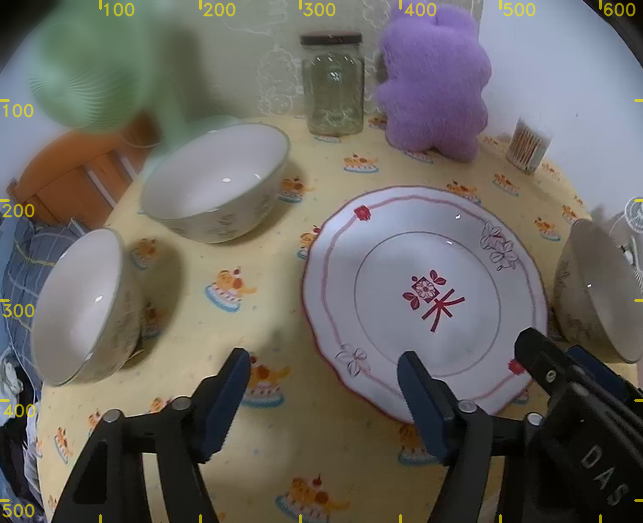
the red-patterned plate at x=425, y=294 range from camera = 17 cm
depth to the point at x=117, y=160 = 43 cm
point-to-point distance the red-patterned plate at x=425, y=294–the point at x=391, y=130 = 21 cm
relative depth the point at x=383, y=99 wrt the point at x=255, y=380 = 10 cm
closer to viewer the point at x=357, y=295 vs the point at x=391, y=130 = The point at x=357, y=295
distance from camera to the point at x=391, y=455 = 12 cm
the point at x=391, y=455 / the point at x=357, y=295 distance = 11 cm
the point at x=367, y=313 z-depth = 17 cm
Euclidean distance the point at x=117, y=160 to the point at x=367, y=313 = 63 cm
